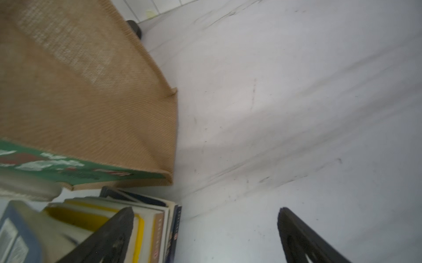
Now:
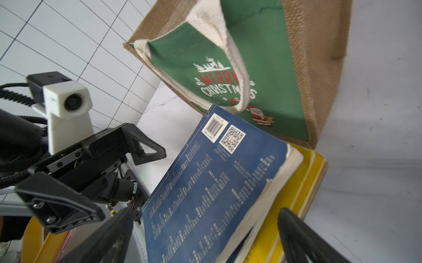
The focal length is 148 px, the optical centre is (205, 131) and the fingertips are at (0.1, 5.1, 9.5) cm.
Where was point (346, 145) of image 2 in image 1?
[191, 170]
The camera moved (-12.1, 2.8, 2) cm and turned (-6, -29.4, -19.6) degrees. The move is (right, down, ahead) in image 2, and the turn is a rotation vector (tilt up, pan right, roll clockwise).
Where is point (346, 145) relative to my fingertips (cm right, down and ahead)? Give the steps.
In image 1: (191, 170)
Lens distortion: small
Without the rotation = (191, 170) rotated by (6, 29.4, 19.6) degrees = (258, 162)
Parallax in x = 258 - 346 = -88 px
Pixels from centre = 258 - 205 = 53 px
Depth = (focal length * move right - pixels from centre * move ahead) / parallax = (148 * (-12.1) - 53 * 2) / (-88) = (-1790.8 - 106) / (-88) = -1896.8 / (-88) = 21.6 cm
Right of the camera ~ 20.8 cm
Down from the camera ~ 1.9 cm
From the fingertips = (right, down, depth) - fingertips = (20.8, 1.9, 21.6) - (0.1, 5.1, 9.5) = (20.7, -3.2, 12.1) cm
Is that point where the fingertips would close? no
